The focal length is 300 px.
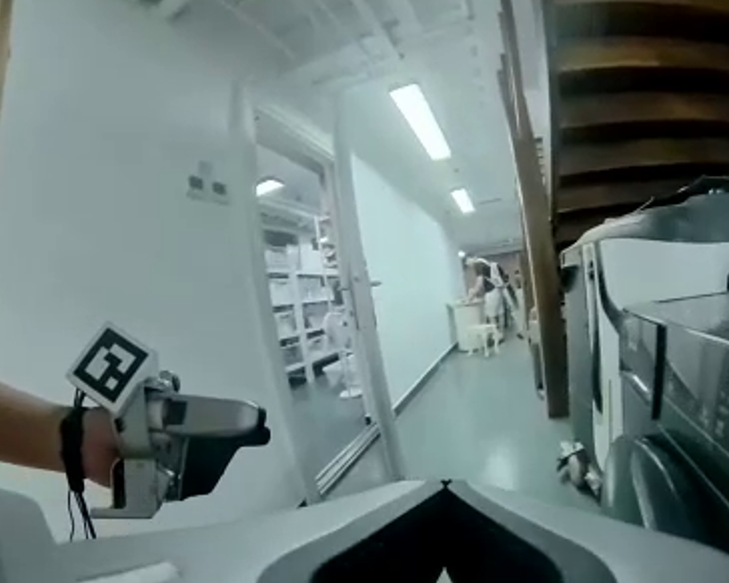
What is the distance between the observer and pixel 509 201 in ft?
13.067

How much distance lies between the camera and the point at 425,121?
7.074 ft

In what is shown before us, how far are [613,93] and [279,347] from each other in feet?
6.467

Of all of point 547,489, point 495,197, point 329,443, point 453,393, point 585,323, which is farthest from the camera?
point 495,197

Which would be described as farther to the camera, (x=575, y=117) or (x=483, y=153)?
(x=483, y=153)

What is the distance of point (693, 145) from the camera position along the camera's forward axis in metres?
0.950

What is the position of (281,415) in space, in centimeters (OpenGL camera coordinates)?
(-39.1, -54.1, -131.6)

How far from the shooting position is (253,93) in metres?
1.481

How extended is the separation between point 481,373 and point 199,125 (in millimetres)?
3027

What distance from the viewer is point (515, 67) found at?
1.274 metres

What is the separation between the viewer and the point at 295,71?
164.6 centimetres

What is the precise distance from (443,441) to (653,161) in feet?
6.761

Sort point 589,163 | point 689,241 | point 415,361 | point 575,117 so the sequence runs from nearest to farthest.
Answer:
point 689,241, point 575,117, point 589,163, point 415,361

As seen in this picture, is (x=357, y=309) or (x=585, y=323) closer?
(x=585, y=323)

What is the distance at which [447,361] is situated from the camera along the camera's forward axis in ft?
12.455

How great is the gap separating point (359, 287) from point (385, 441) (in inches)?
29.25

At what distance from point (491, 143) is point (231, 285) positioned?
2.968 m

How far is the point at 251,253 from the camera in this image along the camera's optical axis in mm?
1381

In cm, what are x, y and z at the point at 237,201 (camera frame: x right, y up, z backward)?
(-56.6, 39.7, -135.3)

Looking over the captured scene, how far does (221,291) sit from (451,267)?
3.637 meters

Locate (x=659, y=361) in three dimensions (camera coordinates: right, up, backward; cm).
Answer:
(35.0, -7.7, -24.5)

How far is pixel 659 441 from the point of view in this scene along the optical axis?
0.229 m
